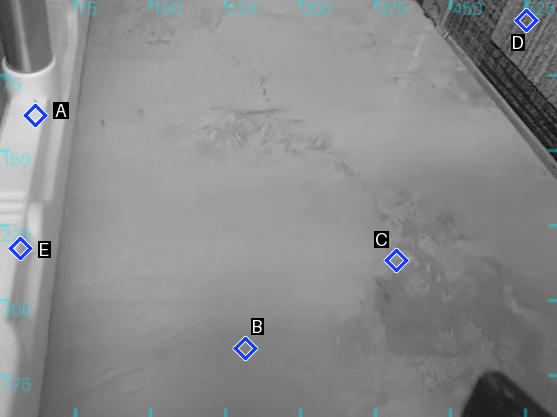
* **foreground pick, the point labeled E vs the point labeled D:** point labeled E
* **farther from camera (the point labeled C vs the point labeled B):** point labeled C
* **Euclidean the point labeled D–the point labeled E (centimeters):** 42.3
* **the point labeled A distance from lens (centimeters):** 24.4
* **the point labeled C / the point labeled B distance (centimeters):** 9.9
